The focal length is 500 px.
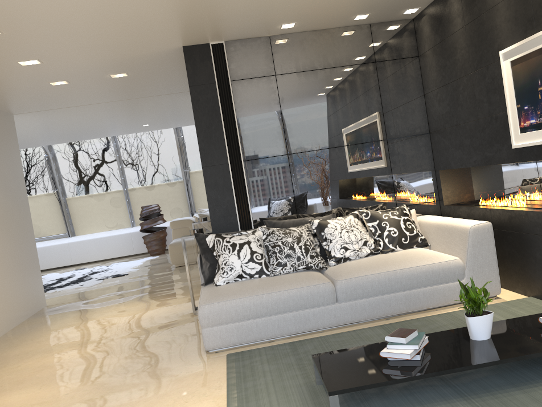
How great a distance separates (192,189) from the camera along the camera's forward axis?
13265 millimetres

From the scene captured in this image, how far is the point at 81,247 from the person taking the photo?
41.7ft

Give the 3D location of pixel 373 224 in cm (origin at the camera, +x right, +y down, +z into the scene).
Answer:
(103, 22, 509)

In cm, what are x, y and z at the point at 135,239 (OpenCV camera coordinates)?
(-343, 92, 1285)

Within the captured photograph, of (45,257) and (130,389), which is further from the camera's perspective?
(45,257)

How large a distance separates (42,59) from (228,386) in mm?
3801

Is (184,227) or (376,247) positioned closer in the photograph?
(376,247)

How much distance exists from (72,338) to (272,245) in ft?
8.09

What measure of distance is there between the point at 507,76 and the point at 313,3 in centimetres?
184

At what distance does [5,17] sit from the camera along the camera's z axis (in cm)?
396

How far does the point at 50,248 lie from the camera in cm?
1263

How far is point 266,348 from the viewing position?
405cm

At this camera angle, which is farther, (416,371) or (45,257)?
(45,257)

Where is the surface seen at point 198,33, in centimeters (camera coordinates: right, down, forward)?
(-72, -170, 507)

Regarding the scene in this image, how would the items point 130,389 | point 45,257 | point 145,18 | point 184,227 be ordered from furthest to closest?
point 45,257
point 184,227
point 145,18
point 130,389

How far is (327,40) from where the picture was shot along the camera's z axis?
558 centimetres

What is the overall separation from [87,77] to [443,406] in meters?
5.33

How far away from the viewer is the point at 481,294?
9.86ft

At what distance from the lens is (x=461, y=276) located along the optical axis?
14.3 ft

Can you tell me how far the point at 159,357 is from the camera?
4276 millimetres

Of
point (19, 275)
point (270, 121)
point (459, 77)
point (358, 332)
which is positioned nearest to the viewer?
point (358, 332)

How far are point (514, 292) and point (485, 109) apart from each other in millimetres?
1671

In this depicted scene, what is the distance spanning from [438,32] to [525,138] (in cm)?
172
